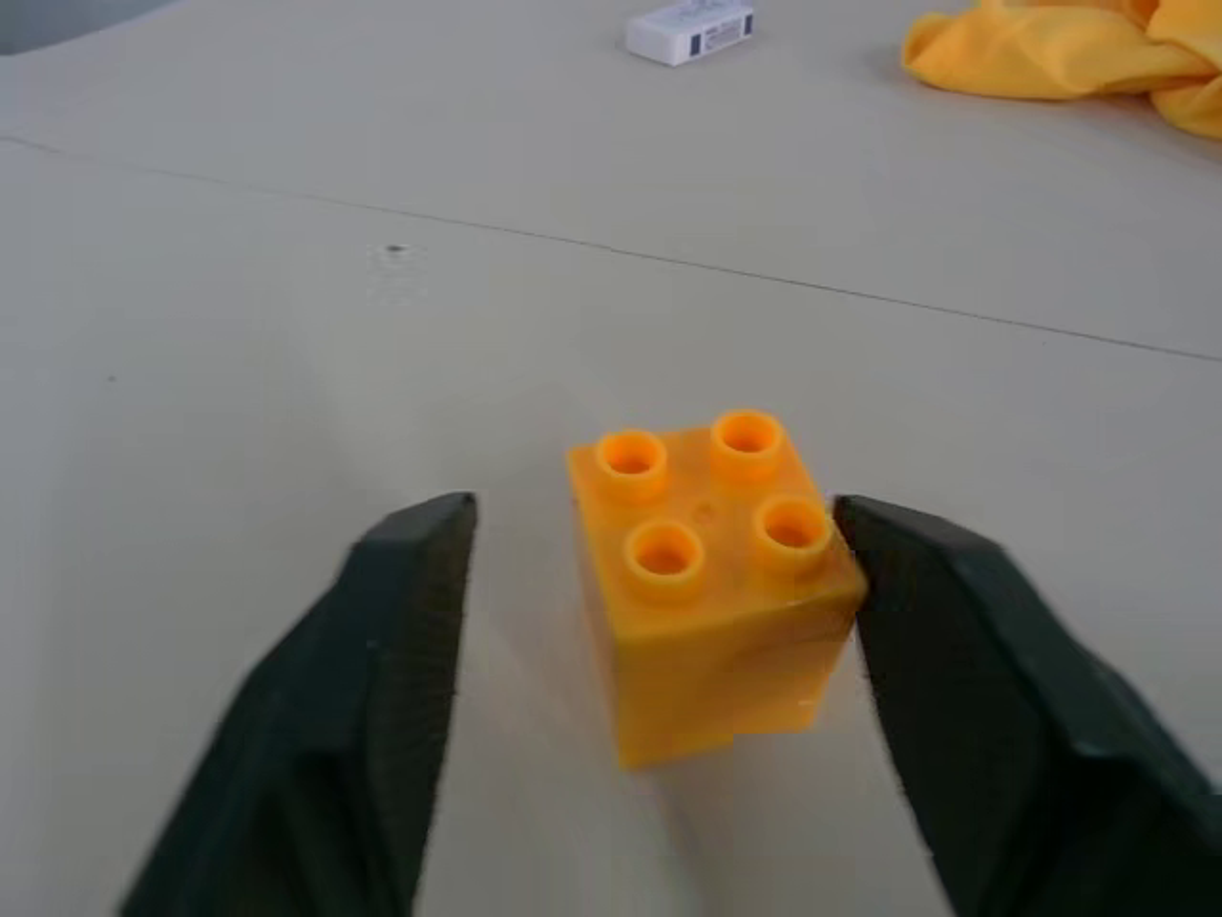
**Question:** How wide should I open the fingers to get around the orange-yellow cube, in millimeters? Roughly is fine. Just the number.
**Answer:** 33

